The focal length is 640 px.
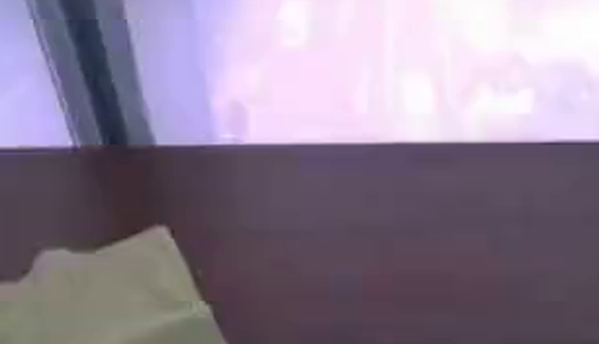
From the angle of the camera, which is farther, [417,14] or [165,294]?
[417,14]

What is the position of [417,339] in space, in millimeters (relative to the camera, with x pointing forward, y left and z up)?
(364, -67, -96)

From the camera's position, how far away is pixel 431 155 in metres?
0.524

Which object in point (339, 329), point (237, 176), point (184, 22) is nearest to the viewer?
point (339, 329)

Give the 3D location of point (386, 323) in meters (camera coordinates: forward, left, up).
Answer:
(0.376, -0.051, -0.090)

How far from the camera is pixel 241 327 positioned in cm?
38.3

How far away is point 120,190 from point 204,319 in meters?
0.177

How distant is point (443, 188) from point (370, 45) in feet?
0.956

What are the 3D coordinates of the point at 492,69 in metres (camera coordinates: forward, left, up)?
(0.735, -0.209, 0.111)

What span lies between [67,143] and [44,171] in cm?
25.8

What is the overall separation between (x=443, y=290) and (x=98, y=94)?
524 millimetres

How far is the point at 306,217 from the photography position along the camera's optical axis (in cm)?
47.1

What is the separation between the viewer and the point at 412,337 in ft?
1.202

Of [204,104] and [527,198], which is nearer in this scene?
[527,198]

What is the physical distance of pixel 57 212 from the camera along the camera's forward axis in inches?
19.78

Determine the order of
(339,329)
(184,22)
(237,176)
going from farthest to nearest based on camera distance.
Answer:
(184,22)
(237,176)
(339,329)

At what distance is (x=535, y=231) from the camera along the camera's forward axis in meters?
0.437

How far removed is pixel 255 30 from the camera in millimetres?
733

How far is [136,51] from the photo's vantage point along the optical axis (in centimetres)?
75.6

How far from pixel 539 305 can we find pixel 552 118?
0.430 metres

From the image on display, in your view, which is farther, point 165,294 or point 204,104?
point 204,104

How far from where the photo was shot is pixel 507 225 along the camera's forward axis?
44.3 cm

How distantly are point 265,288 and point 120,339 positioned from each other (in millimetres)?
97
